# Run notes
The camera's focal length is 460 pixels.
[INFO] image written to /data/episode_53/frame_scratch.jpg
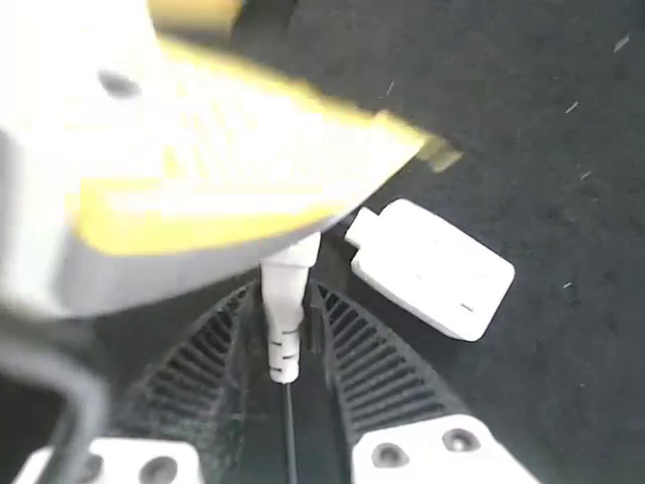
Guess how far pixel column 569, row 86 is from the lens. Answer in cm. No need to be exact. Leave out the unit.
19
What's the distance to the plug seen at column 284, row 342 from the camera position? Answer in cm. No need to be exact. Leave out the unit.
12
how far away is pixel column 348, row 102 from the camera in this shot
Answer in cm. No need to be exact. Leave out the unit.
18
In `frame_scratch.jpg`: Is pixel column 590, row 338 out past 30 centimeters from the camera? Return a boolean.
False
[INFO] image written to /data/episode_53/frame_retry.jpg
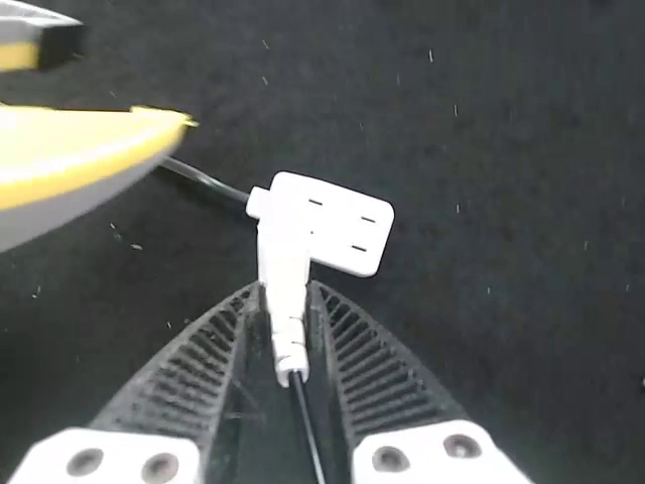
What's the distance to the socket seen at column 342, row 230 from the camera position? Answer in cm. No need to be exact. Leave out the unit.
17
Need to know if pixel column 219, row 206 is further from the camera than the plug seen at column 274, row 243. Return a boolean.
True
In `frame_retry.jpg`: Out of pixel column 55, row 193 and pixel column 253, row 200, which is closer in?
pixel column 55, row 193
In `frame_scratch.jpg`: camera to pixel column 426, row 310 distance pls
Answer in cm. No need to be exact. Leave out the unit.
15
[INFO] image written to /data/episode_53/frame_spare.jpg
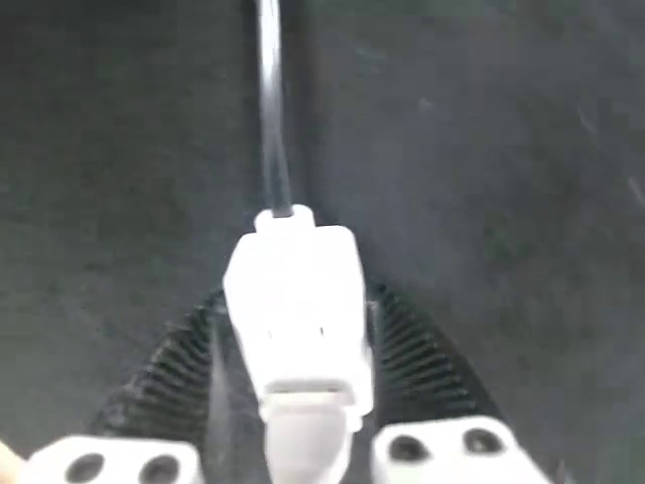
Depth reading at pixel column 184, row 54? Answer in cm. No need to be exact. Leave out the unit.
10
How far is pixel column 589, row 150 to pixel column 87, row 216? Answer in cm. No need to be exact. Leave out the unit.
12
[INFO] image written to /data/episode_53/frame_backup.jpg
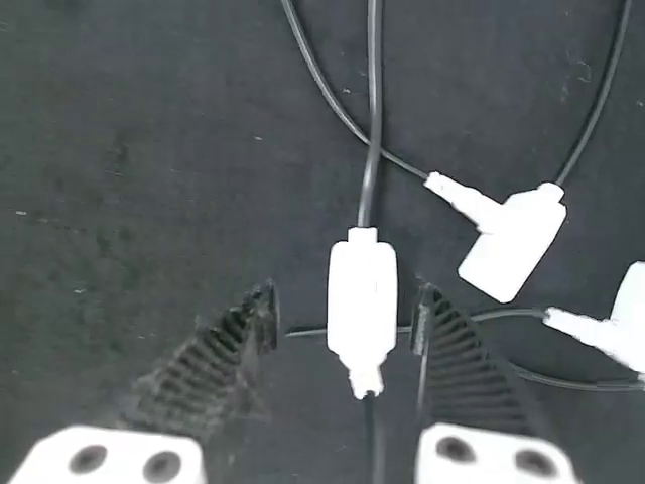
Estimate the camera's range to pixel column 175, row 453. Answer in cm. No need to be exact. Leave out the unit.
7
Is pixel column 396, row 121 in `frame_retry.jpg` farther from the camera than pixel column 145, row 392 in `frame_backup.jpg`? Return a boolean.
True
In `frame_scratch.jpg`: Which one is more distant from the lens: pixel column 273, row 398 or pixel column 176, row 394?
pixel column 273, row 398
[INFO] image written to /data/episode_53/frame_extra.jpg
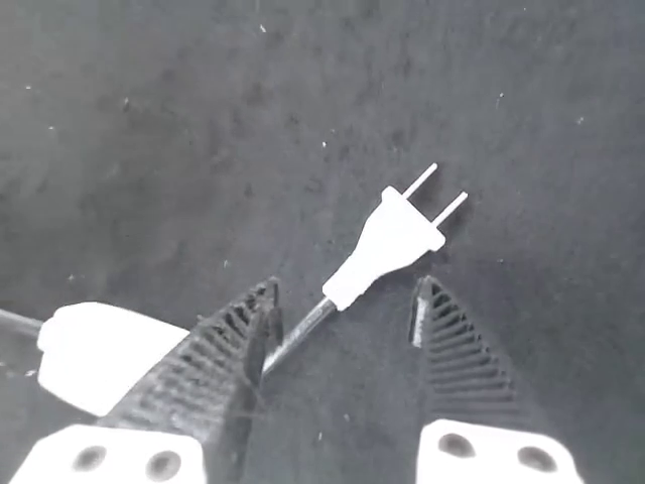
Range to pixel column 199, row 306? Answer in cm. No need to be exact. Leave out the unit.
16
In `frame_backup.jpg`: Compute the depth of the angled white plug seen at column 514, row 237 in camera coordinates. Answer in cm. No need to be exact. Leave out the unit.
20
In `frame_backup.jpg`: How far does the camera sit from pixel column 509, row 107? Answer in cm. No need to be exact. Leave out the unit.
21
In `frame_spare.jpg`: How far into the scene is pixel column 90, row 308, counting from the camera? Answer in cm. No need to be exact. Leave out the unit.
13
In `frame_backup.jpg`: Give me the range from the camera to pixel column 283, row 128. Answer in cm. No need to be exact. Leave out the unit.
21
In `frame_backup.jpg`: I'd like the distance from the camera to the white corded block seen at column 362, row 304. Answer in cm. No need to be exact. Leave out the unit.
18
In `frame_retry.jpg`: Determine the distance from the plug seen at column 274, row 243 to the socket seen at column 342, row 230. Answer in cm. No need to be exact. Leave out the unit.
5
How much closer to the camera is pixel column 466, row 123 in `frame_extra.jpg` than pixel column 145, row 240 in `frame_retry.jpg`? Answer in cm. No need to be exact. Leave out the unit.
5
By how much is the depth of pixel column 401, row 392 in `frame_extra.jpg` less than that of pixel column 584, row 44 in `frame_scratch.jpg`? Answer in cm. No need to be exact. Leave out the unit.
4
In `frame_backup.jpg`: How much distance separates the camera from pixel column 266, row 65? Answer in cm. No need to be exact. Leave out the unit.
21
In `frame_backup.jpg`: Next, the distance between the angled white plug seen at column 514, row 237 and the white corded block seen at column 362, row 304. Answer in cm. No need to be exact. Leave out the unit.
8
